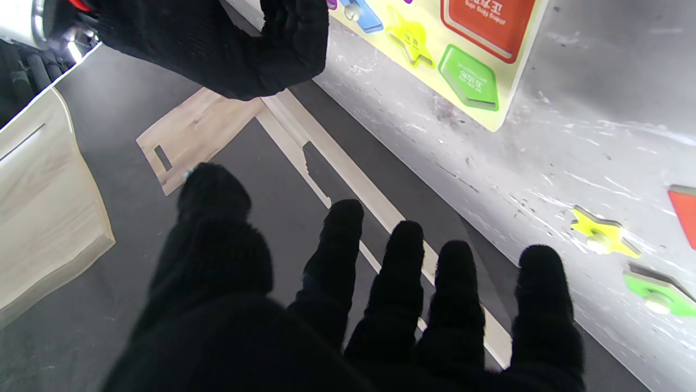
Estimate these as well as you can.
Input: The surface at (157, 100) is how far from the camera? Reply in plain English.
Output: It's 64.5 cm away.
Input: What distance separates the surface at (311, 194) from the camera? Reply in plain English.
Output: That's 53.3 cm.
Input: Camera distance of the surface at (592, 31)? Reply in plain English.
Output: Somewhere near 10.8 cm.
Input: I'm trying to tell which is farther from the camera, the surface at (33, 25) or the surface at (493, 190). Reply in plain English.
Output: My answer is the surface at (493, 190).
